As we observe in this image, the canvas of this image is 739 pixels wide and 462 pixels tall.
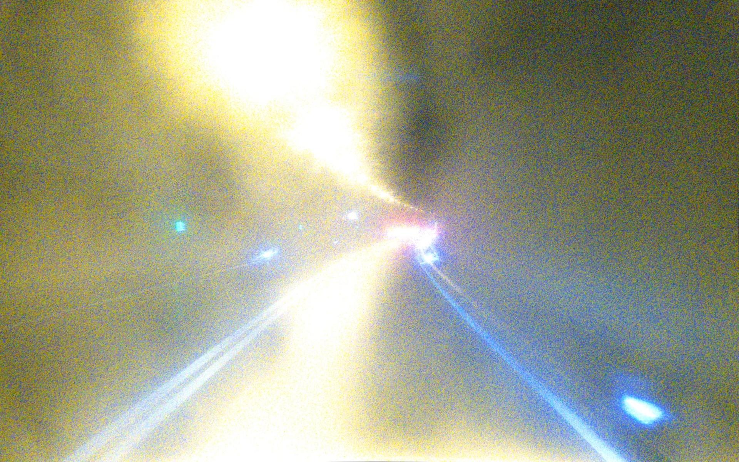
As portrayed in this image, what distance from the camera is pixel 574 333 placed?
830 cm

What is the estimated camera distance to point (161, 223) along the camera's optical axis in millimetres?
19915

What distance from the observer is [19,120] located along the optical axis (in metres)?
11.9

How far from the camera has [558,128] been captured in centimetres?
1147

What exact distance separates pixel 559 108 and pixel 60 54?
9.75 metres

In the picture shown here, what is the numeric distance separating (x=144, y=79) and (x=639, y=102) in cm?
1163

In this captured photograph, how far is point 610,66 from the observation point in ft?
27.9

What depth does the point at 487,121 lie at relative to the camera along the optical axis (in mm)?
17276

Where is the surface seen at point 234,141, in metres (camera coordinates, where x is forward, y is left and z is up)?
(25.24, 5.75, 3.32)

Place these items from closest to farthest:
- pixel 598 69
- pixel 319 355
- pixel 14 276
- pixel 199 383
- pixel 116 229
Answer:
pixel 199 383
pixel 319 355
pixel 598 69
pixel 14 276
pixel 116 229

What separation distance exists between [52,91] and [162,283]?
17.4 ft

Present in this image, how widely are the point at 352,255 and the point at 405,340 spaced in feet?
82.5

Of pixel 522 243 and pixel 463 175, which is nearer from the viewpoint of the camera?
pixel 522 243

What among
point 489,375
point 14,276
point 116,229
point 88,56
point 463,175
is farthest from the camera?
point 463,175

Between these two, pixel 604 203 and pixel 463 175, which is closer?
pixel 604 203

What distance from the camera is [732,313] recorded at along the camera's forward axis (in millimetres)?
5814

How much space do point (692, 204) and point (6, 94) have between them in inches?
447

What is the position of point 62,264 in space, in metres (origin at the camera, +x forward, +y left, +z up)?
(13.56, 6.84, -0.77)

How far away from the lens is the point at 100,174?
15.7 m

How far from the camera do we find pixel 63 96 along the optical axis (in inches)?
522

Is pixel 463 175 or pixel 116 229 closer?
pixel 116 229

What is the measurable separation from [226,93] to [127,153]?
3.10 m

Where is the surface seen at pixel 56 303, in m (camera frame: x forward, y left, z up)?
(10.85, 5.57, -1.28)
